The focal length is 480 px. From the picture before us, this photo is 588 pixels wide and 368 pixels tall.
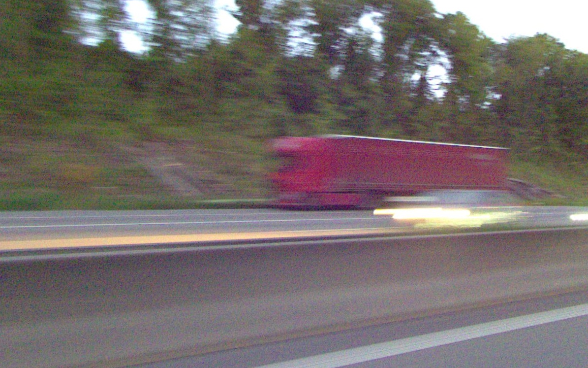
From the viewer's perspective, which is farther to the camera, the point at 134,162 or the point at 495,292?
the point at 134,162

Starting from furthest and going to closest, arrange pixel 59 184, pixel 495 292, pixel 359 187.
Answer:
1. pixel 59 184
2. pixel 359 187
3. pixel 495 292

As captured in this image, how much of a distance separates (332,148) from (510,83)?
6207cm

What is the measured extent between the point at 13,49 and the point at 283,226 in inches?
1790

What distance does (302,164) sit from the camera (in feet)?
86.9

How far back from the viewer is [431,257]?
5505 mm

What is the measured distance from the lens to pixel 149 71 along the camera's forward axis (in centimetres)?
6017

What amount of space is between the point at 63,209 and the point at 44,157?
53.2 feet

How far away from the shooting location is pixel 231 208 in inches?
1021

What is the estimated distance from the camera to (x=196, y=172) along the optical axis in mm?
41323

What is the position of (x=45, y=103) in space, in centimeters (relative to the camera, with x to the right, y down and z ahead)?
(-2123, -662, 4324)

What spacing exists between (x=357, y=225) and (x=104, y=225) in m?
8.97

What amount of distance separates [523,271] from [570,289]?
81cm

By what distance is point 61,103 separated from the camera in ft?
163

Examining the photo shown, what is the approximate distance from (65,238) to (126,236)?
1.56m

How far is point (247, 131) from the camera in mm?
47349

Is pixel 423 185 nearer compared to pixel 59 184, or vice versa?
pixel 423 185

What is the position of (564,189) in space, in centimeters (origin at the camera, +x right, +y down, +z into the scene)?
(3901, 78, 6717)

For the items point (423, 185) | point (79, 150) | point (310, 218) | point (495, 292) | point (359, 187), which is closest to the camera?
point (495, 292)

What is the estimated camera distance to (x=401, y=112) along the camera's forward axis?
69640 millimetres

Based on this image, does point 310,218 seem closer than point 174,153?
Yes

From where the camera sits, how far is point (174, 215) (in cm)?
2175

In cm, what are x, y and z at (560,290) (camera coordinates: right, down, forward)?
(358, 137, 626)
